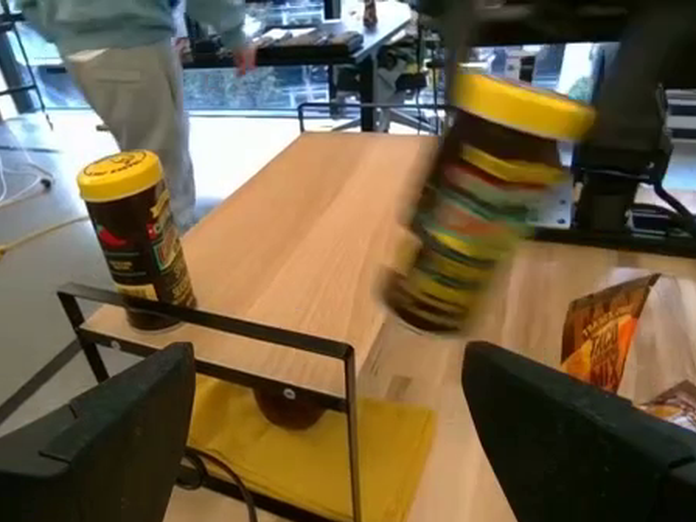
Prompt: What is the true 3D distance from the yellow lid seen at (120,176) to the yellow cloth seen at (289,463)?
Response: 25.9 cm.

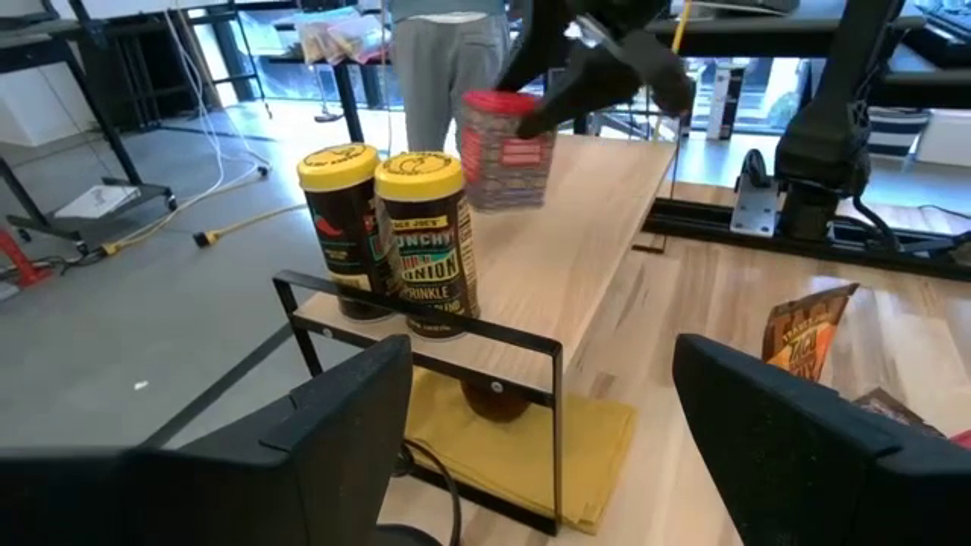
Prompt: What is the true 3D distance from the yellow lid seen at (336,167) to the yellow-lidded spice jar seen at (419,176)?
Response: 5.3 cm.

